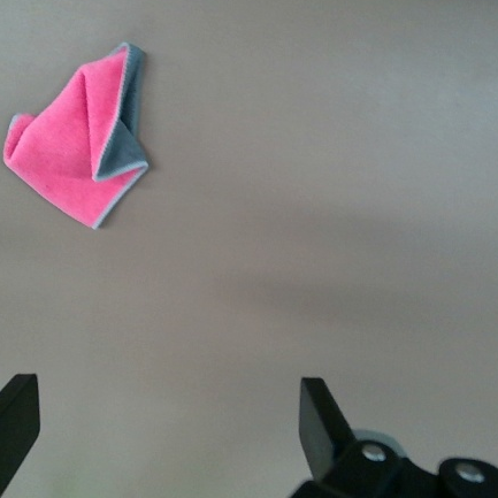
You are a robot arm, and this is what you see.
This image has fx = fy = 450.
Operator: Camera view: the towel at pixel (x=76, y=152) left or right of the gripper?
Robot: left
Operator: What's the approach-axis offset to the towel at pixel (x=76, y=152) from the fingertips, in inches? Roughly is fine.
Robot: 13 inches
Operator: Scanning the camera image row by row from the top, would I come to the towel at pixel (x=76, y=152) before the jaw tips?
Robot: yes
